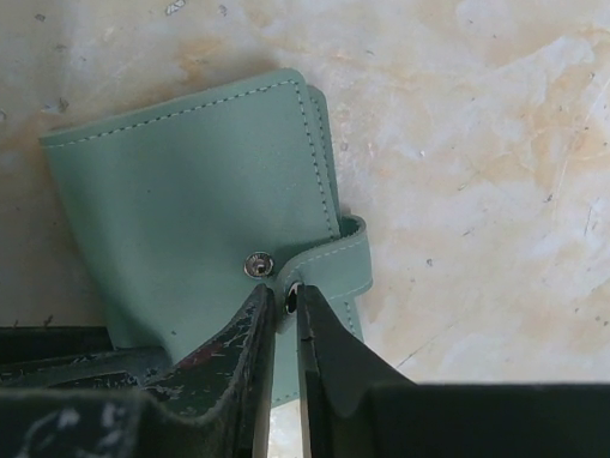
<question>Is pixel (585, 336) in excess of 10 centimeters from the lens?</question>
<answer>Yes.</answer>
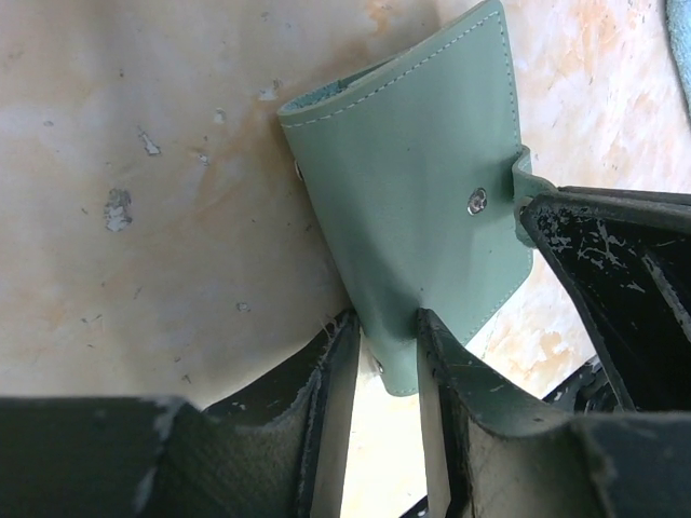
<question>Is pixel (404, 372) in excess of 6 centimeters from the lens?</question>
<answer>Yes.</answer>
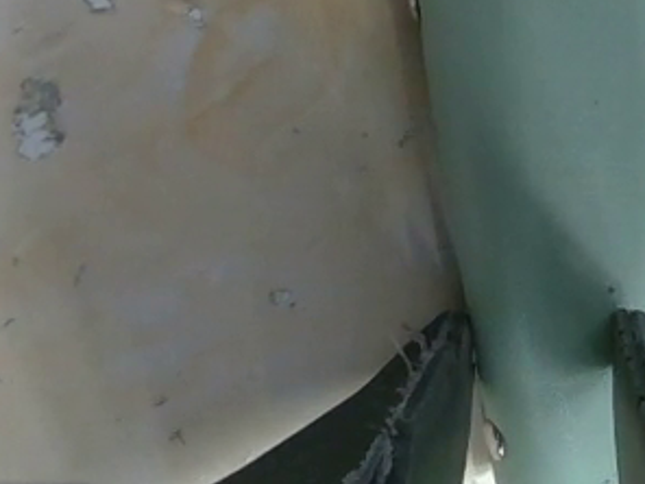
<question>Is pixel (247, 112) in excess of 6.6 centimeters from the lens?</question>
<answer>Yes.</answer>
